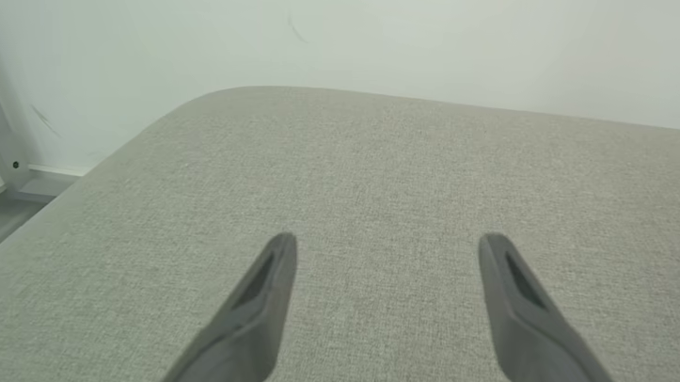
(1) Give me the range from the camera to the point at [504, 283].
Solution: Approx. 8.3 cm.
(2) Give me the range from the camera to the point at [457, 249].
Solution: Approx. 25.4 cm.
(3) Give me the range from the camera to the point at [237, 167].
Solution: Approx. 34.1 cm.
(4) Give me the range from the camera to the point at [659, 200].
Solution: Approx. 29.0 cm.
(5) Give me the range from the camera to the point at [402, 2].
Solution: Approx. 57.3 cm.
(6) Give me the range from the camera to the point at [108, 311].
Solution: Approx. 23.7 cm.
